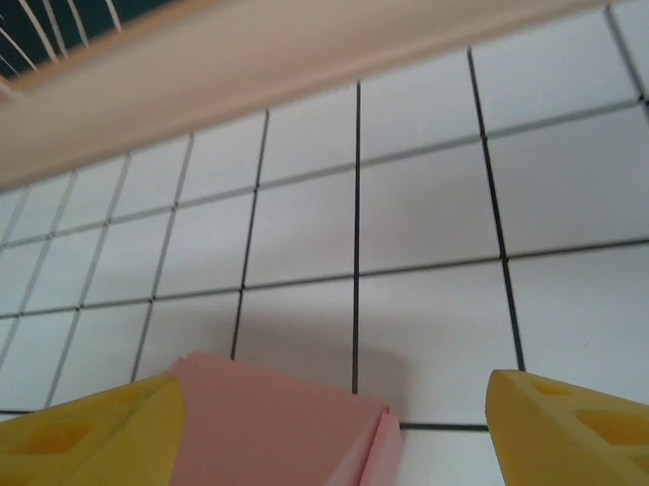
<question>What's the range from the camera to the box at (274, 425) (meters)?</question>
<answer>about 0.209 meters</answer>
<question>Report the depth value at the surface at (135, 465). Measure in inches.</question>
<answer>about 2.9 inches</answer>
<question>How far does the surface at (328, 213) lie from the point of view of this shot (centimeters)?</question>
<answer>about 32.8 centimeters</answer>
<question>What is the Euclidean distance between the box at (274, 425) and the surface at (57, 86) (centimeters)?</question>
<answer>about 46.3 centimeters</answer>
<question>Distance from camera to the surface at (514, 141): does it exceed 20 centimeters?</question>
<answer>yes</answer>
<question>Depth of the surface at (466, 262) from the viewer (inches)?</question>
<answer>about 10.4 inches</answer>
